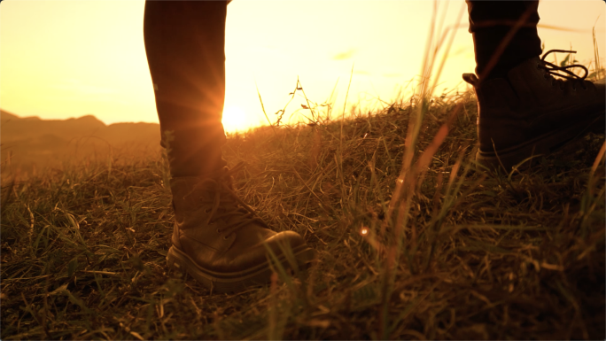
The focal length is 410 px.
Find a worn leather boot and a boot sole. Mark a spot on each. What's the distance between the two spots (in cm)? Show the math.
Worn leather boot: at (225, 236), depth ~ 84.2 cm
Boot sole: at (234, 276), depth ~ 79.7 cm
Difference in the image plane ~ 7.4 cm
Depth difference = 84.2 - 79.7 = 4.5 cm
Total distance = sqrt(difference in the image plane**2 + depth difference**2) = sqrt(7.4**2 + 4.5**2) = 8.7 cm
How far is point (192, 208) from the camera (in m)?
0.882
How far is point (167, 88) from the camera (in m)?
0.815
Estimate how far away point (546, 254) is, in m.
0.615
